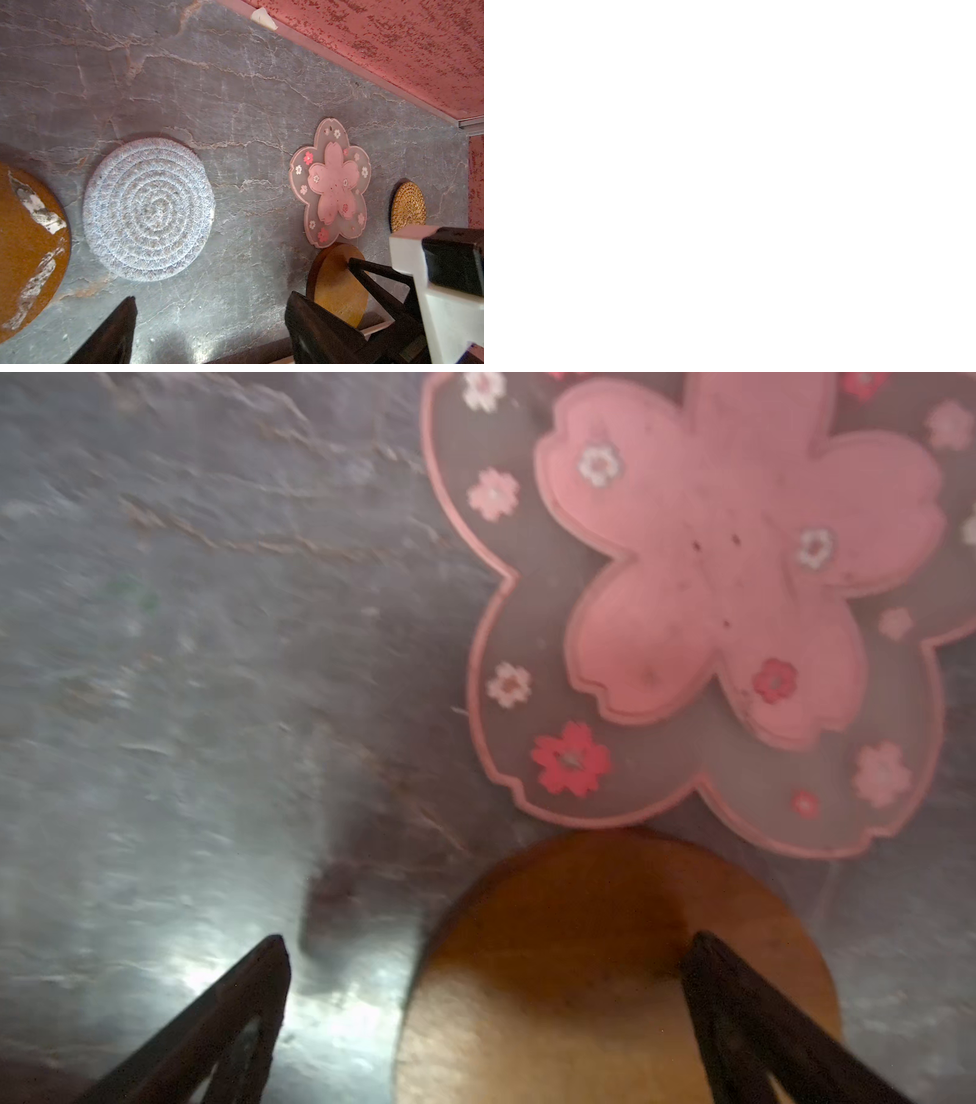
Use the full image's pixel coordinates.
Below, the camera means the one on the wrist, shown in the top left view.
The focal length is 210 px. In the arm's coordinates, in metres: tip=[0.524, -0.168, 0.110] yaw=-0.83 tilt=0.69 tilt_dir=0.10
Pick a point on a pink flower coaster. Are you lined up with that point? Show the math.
Pink flower coaster: at (330, 189)
Spot straight below the gripper: (163, 259)
Offset right in the image ≈ 0.215 m
Offset up in the image ≈ 0.060 m
Image right, in the arm's axes = (cos(yaw), sin(yaw)) = (cos(-0.83), sin(-0.83)) = (0.675, -0.738)
Image up, in the arm's axes = (-sin(yaw), cos(yaw)) = (0.738, 0.675)
Move = offset right * image right + offset up * image up = 0.215 * (0.675, -0.738) + 0.060 * (0.738, 0.675) = (0.189, -0.118) m
New position = tip + move = (0.524, -0.168) + (0.189, -0.118) = (0.713, -0.286) m
Length of the move = sqrt(0.189^2 + (-0.118)^2) = 0.223 m
Lined up (within 0.02 m)? 0.223 >= 0.02, so no
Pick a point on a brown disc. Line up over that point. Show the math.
Brown disc: at (335, 287)
Spot straight below the gripper: (163, 259)
Offset right in the image ≈ 0.210 m
Offset up in the image ≈ -0.054 m
Image right, in the arm's axes = (cos(yaw), sin(yaw)) = (cos(-0.83), sin(-0.83)) = (0.675, -0.738)
Image up, in the arm's axes = (-sin(yaw), cos(yaw)) = (0.738, 0.675)
Move = offset right * image right + offset up * image up = 0.210 * (0.675, -0.738) + (-0.054) * (0.738, 0.675) = (0.102, -0.191) m
New position = tip + move = (0.524, -0.168) + (0.102, -0.191) = (0.626, -0.359) m
Length of the move = sqrt(0.102^2 + (-0.191)^2) = 0.217 m
Lined up before moving (within 0.02 m)? 0.217 >= 0.02, so no
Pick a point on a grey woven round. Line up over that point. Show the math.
Grey woven round: at (149, 208)
Spot straight below the gripper: (163, 259)
Offset right in the image ≈ -0.013 m
Offset up in the image ≈ 0.039 m
Image right, in the arm's axes = (cos(yaw), sin(yaw)) = (cos(-0.83), sin(-0.83)) = (0.675, -0.738)
Image up, in the arm's axes = (-sin(yaw), cos(yaw)) = (0.738, 0.675)
Move = offset right * image right + offset up * image up = -0.013 * (0.675, -0.738) + 0.039 * (0.738, 0.675) = (0.020, 0.036) m
New position = tip + move = (0.524, -0.168) + (0.020, 0.036) = (0.544, -0.132) m
Length of the move = sqrt(0.020^2 + 0.036^2) = 0.041 m
Lined up before moving (within 0.02 m)? 0.041 >= 0.02, so no
